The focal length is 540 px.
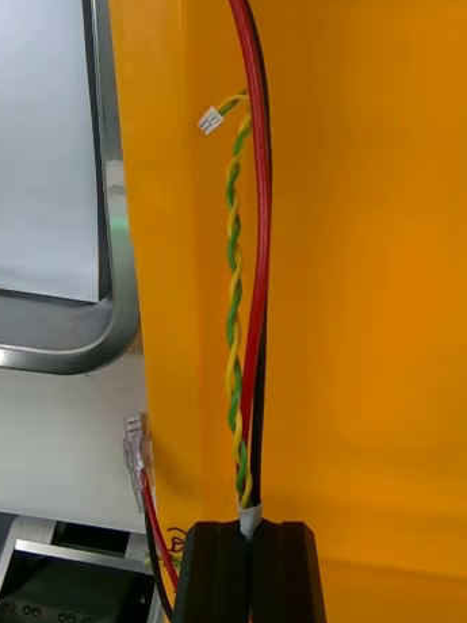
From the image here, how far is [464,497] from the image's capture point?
0.781ft

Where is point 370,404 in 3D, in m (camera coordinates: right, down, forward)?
(0.057, 0.038, 0.224)

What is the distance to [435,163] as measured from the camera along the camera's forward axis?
17.4 cm

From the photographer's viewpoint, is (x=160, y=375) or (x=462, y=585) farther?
(x=462, y=585)

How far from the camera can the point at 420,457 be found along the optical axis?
23.2 centimetres

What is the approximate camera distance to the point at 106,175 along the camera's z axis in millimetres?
169

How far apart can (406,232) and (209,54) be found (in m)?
0.099

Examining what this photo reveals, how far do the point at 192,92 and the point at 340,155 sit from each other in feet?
0.251

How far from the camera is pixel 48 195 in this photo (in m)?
0.202

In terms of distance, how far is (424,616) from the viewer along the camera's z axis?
0.253 metres

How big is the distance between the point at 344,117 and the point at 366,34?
0.026 metres

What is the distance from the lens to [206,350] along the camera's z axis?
0.494 feet

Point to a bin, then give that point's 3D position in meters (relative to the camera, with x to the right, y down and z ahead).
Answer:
[425,184], at (0.066, -0.043, 0.178)

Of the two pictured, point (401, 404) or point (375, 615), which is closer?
point (401, 404)

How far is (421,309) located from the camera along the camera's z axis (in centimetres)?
19.9

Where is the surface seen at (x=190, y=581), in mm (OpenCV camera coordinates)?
(-8, 47, 96)

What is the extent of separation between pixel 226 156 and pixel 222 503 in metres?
0.119

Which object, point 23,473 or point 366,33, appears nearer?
point 366,33
